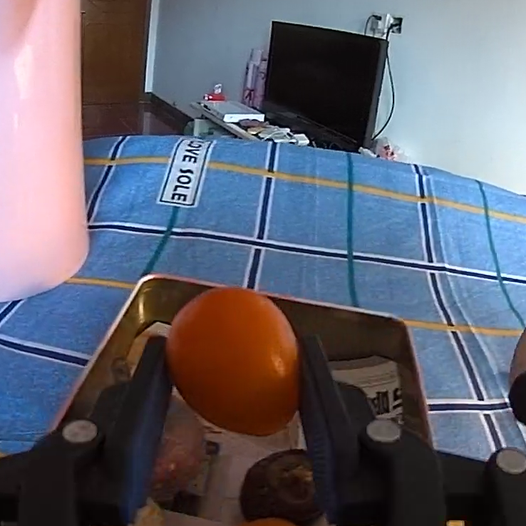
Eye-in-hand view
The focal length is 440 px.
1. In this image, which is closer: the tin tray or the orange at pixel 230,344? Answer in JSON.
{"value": "orange"}
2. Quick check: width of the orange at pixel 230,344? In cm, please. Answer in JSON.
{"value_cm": 3.3}
